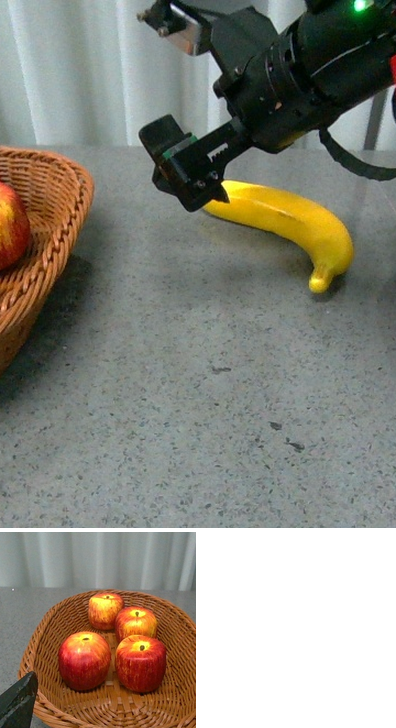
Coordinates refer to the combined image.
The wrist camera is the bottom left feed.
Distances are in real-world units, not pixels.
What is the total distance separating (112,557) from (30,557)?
258 mm

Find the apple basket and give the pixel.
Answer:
(120, 723)

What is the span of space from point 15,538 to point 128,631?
0.516 metres

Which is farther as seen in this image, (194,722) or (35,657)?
(35,657)

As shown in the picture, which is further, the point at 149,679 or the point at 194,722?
the point at 149,679

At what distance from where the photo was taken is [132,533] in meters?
0.620

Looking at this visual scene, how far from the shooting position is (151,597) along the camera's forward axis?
42.4 centimetres

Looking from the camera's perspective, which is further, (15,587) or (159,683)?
(15,587)

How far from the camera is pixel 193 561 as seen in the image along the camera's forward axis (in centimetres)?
62.0

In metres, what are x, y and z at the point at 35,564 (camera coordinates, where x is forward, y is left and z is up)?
(0.683, 0.200, 0.208)

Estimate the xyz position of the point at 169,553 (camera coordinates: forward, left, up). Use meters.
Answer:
(0.642, -0.218, 0.234)

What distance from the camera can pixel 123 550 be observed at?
0.650 metres

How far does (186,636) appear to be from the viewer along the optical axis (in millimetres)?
316

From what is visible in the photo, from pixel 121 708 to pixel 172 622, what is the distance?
7.35 inches

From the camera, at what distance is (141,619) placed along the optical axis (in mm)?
324

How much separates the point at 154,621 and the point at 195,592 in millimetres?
397

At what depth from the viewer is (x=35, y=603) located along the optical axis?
56.4 cm

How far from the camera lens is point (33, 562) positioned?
68.3 centimetres
